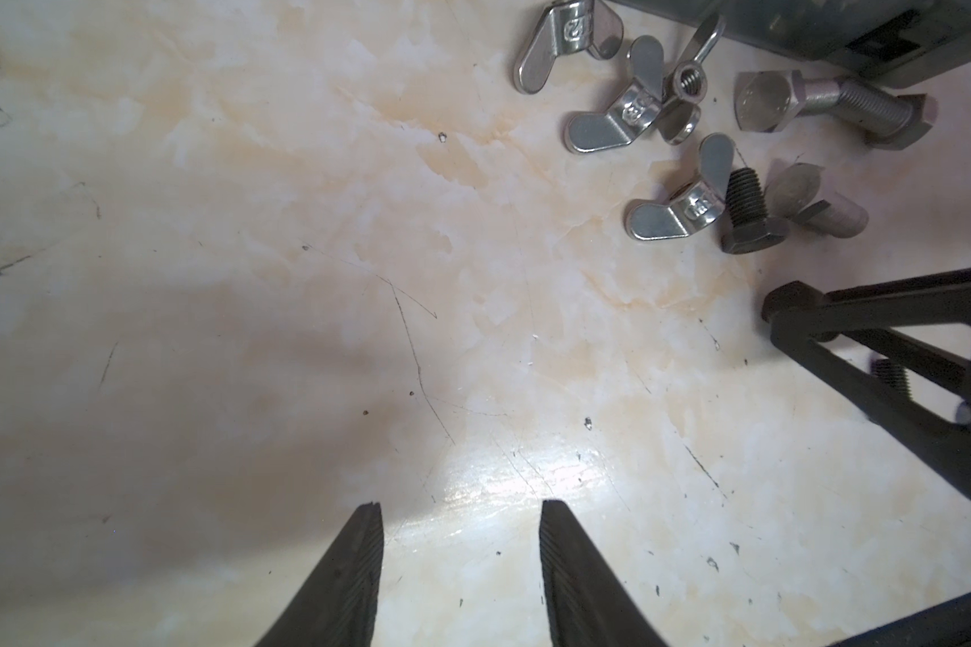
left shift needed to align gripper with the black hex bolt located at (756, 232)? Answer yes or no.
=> no
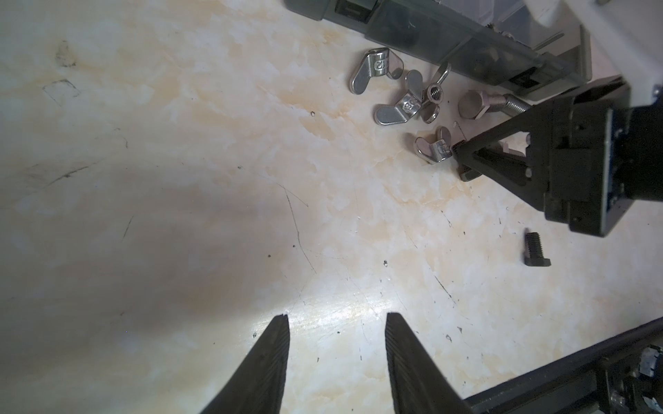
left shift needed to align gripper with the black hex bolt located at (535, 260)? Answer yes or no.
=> no
